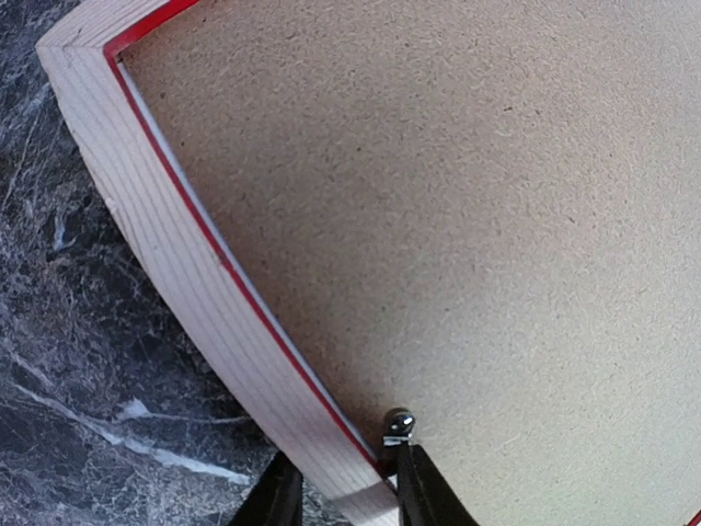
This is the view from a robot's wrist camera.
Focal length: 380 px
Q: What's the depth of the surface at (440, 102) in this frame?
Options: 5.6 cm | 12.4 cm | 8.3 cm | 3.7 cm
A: 8.3 cm
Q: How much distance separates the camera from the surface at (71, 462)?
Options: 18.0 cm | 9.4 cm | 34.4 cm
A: 9.4 cm
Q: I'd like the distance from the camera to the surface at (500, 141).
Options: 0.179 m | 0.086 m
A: 0.086 m
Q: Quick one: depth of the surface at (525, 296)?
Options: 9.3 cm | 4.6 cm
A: 9.3 cm
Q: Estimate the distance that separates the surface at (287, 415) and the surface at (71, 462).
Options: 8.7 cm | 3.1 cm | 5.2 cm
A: 8.7 cm
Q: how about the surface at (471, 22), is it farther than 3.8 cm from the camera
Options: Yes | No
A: Yes
